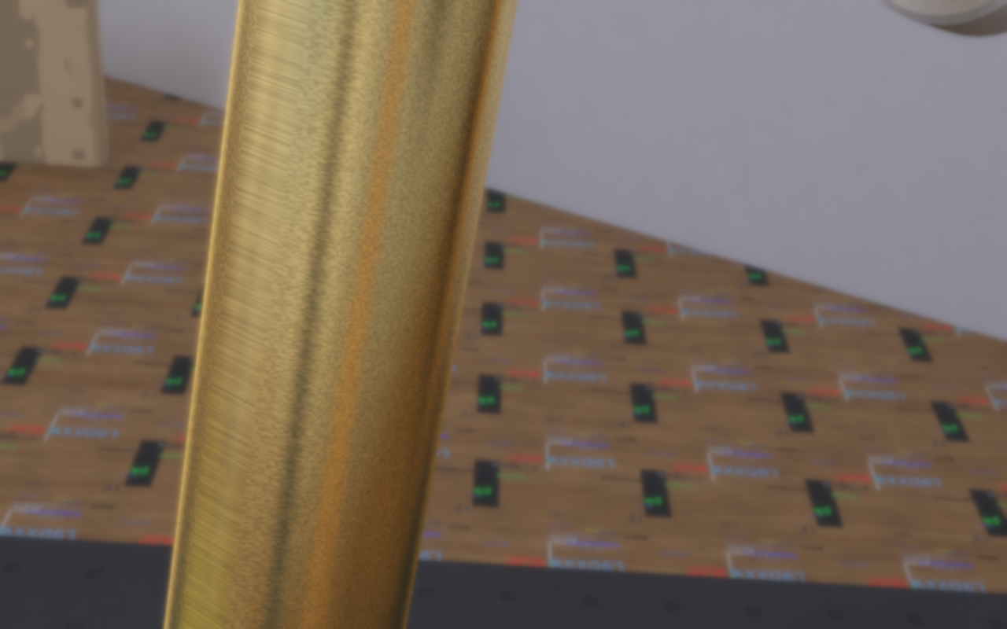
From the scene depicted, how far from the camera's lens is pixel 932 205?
262.3 centimetres

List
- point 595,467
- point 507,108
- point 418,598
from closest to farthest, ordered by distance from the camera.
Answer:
point 418,598
point 595,467
point 507,108

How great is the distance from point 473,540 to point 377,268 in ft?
6.026

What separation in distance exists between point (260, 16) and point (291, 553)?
0.092 metres

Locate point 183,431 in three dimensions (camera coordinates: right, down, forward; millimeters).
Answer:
(-469, 171, 2245)

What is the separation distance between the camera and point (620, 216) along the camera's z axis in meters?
2.948

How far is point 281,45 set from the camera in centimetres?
24.2

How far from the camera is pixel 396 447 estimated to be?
26.6 cm

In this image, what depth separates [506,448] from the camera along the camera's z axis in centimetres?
226.0

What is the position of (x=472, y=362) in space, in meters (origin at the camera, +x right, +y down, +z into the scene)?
(-0.050, 0.078, 2.470)

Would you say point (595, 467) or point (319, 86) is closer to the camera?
point (319, 86)

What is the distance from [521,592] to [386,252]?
0.606 metres

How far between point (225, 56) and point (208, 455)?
3123 millimetres

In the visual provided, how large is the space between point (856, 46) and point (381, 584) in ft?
7.993

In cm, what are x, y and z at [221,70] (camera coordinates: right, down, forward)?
(-61.0, -52.8, 331.0)

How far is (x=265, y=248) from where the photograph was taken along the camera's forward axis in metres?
0.251

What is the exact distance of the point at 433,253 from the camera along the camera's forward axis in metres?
0.255

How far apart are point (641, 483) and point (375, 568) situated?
195.1 cm

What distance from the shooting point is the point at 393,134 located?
24.3 cm

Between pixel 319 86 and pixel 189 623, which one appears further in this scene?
pixel 189 623

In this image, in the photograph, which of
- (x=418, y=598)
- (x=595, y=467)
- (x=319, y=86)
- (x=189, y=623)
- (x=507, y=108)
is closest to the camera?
(x=319, y=86)

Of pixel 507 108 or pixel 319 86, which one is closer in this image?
pixel 319 86

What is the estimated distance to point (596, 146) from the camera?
2.912 metres
